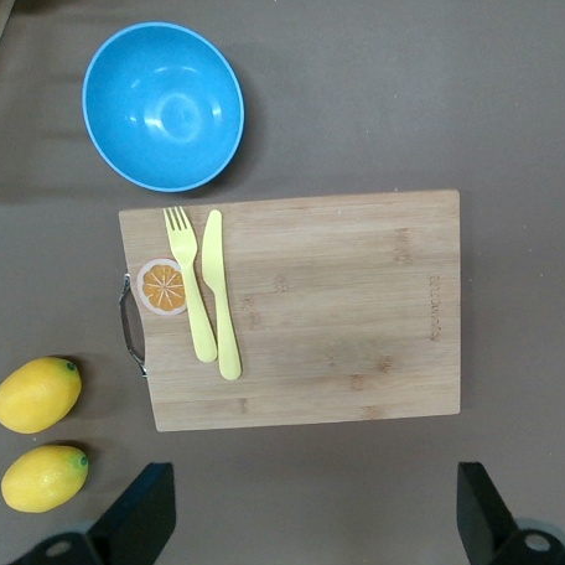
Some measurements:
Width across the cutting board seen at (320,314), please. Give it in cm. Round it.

Probably around 32 cm.

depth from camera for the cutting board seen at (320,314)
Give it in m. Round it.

I'd say 0.49 m.

